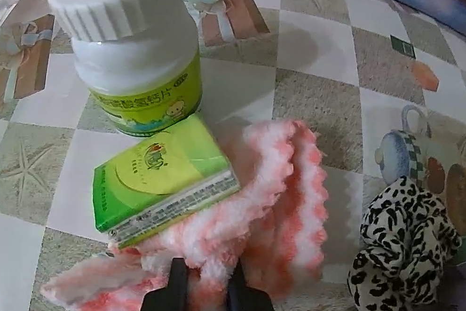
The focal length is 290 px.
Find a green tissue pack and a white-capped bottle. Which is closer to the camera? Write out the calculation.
Green tissue pack: pixel (178, 172), depth ≈ 11.9 cm
White-capped bottle: pixel (118, 4), depth ≈ 7.4 cm
Compare the depths: 7.4 < 11.9
Closer: white-capped bottle
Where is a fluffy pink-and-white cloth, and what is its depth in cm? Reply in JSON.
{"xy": [270, 225], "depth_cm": 13.1}
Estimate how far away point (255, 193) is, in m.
0.13
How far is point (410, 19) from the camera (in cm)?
19.4
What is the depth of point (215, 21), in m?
0.20
